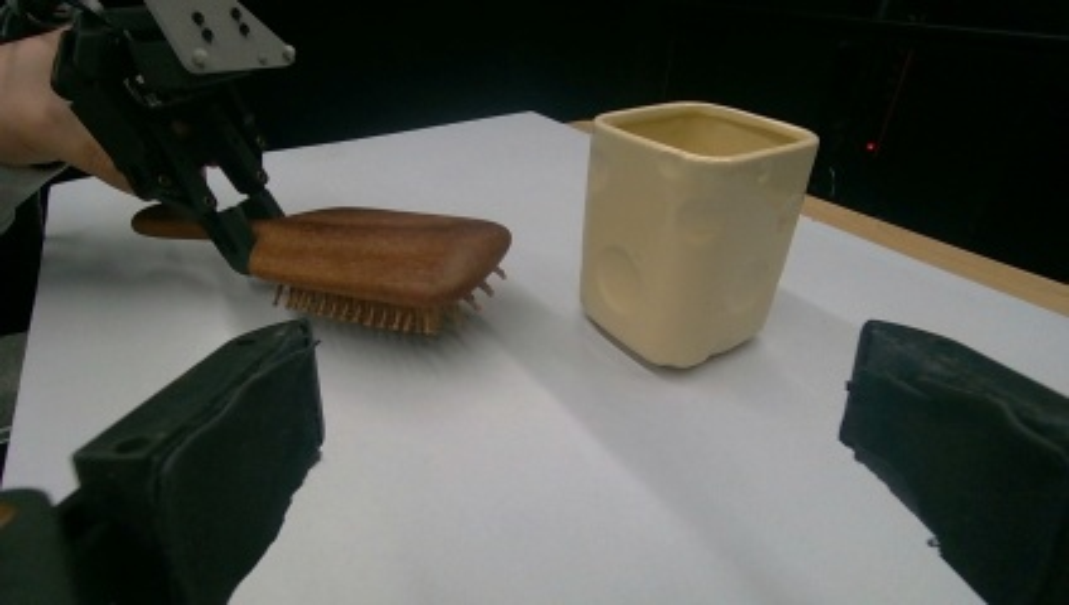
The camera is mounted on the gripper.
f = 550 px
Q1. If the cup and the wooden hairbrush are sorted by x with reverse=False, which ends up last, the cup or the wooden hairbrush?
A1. The cup

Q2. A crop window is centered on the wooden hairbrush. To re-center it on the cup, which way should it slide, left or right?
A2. Right

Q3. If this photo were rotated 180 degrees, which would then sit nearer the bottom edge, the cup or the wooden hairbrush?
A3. The cup

